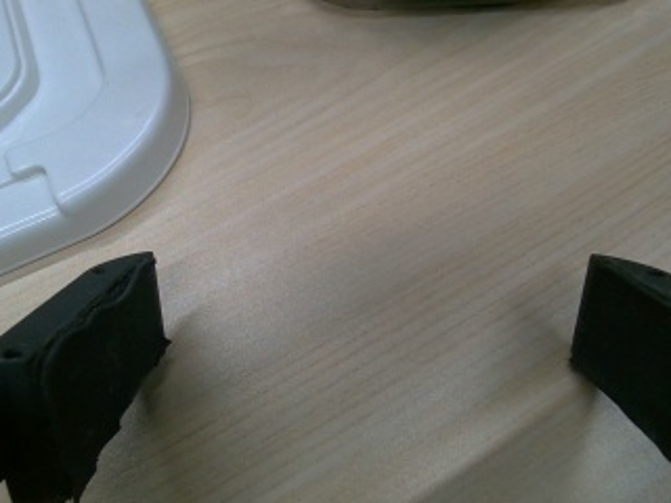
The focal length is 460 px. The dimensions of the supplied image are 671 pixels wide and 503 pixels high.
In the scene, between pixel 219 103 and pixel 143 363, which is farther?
pixel 219 103

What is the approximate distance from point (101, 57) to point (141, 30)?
1.4cm

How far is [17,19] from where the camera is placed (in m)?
0.131

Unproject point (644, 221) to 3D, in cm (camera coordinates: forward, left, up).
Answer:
(11.7, -7.9, 0.8)

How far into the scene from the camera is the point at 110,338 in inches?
2.78

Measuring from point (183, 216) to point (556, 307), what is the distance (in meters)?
0.093

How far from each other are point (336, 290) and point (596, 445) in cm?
6.3

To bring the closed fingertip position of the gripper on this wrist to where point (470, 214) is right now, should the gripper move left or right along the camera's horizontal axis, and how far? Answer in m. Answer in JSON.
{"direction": "right", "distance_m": 0.027}

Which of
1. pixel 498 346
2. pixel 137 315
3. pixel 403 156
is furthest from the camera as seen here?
pixel 403 156

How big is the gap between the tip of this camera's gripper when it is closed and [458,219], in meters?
0.028

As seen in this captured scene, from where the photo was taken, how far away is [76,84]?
120mm

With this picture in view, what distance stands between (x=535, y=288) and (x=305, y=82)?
0.086m

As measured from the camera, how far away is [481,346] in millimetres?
102

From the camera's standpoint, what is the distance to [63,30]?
0.130 metres

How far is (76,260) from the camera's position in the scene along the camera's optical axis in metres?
0.109

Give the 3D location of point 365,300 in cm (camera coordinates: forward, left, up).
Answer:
(10.6, -0.7, -1.1)

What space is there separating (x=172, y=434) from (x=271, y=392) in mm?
22

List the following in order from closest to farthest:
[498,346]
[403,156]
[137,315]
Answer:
[137,315] → [498,346] → [403,156]

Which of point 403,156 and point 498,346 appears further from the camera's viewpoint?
point 403,156

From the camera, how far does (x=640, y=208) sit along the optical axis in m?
0.118

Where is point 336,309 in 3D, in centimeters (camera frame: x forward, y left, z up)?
(10.5, 0.0, -1.3)

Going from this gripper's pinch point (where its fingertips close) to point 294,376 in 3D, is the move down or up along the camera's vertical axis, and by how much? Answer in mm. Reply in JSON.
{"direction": "down", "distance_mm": 19}

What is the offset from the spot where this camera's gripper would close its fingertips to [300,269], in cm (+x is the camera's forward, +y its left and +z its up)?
(-0.5, 1.6, 0.3)

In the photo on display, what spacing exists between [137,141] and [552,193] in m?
0.106

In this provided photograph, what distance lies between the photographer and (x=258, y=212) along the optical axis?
0.379ft

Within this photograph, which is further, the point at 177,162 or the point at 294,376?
the point at 177,162

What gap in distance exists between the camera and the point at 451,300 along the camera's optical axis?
107 millimetres
